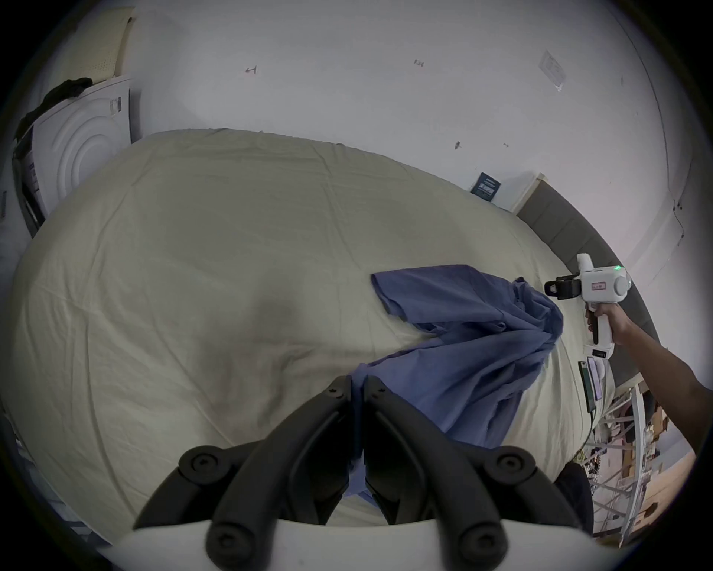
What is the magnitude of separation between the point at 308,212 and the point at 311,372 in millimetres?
263

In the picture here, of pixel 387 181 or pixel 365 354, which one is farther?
pixel 387 181

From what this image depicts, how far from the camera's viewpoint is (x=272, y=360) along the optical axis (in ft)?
0.605

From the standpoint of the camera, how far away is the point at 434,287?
279mm

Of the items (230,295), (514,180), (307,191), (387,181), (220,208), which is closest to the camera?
(230,295)

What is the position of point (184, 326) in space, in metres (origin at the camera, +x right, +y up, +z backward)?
(-0.178, -0.042, -0.168)

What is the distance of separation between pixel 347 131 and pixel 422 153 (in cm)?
36.8

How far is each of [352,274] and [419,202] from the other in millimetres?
371

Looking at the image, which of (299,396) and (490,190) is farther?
(490,190)

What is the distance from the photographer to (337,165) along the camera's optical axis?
535mm

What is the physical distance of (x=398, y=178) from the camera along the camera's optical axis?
61.8 cm

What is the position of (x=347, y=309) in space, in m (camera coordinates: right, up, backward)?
(-0.011, -0.028, -0.248)

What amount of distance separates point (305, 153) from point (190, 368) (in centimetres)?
61.7

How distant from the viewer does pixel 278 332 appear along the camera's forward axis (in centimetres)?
20.4

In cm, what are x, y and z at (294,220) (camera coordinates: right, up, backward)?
(-9.9, 10.6, -31.8)

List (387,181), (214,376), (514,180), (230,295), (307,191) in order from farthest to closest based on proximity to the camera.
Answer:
(514,180) > (387,181) > (307,191) > (230,295) > (214,376)

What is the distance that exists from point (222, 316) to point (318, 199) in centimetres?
28.3

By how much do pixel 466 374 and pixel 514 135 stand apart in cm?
127.4

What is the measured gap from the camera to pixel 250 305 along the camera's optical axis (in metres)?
0.211

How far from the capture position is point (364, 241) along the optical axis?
33.9cm

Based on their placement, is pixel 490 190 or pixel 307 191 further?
pixel 490 190

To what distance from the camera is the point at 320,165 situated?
502 millimetres

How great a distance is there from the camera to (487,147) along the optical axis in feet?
2.658
